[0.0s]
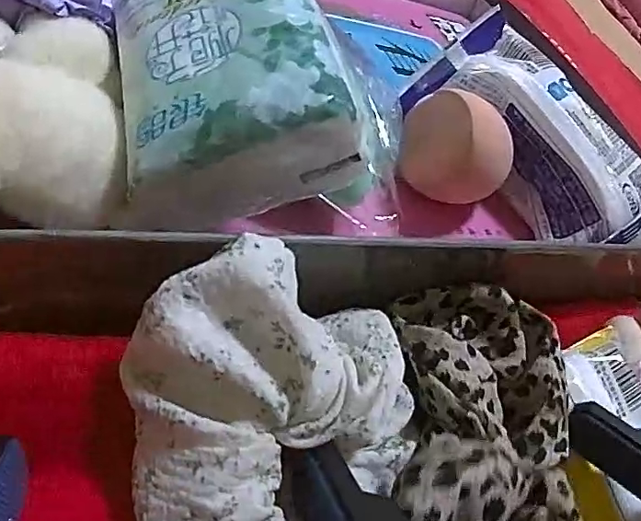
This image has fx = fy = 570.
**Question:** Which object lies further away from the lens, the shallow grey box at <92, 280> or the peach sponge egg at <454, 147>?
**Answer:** peach sponge egg

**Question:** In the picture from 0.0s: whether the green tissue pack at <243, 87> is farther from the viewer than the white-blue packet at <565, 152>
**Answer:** no

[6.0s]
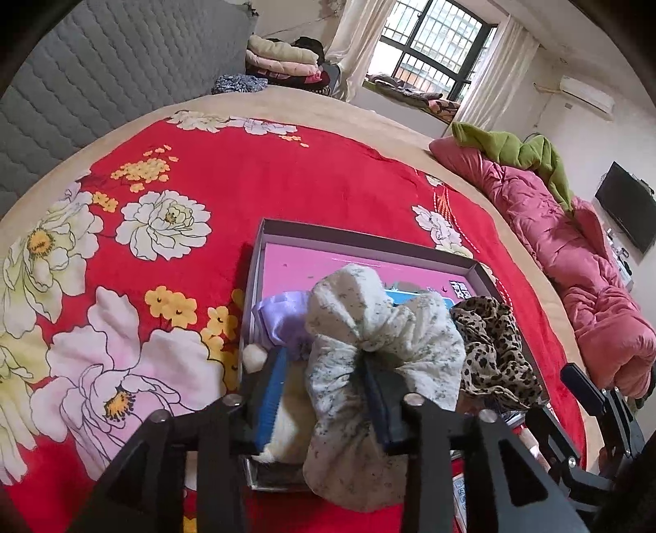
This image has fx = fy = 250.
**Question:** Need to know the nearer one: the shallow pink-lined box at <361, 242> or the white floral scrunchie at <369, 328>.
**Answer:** white floral scrunchie

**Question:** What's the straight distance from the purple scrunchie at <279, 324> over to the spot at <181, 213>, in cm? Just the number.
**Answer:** 18.4

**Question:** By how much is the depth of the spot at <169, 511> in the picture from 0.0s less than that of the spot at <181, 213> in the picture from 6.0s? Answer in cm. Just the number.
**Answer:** 12.9

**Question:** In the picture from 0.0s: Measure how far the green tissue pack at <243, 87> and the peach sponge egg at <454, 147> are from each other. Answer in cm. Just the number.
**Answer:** 8.9

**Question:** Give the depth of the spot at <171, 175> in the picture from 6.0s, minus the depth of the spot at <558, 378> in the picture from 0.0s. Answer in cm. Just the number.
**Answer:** 10.9

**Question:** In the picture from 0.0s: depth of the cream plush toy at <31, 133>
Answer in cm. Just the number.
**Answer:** 10.7

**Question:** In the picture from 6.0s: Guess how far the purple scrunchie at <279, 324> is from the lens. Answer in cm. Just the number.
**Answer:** 13.5

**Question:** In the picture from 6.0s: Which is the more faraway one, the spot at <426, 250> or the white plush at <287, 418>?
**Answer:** spot at <426, 250>

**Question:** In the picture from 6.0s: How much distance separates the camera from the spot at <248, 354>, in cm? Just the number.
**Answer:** 13.3

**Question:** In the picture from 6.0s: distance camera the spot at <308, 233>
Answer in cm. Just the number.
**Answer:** 25.6

